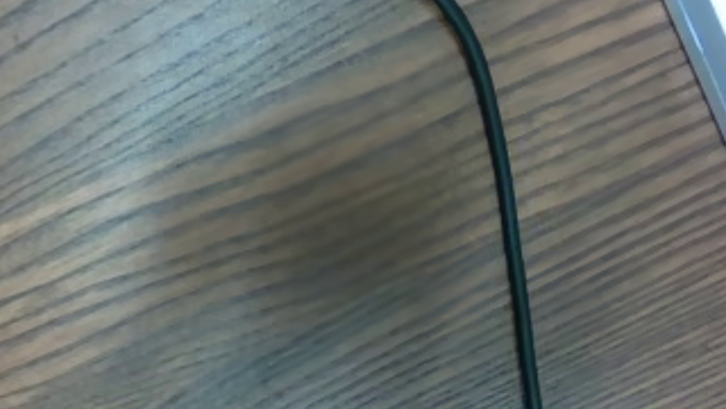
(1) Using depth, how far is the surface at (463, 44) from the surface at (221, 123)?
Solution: 7.5 centimetres
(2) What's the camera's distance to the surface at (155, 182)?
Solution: 22.1 centimetres
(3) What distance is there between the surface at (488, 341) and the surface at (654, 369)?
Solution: 5.4 centimetres
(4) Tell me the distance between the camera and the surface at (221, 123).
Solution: 22.0 centimetres
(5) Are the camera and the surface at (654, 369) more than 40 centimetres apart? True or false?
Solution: false
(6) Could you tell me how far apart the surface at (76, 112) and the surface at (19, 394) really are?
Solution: 9.4 centimetres
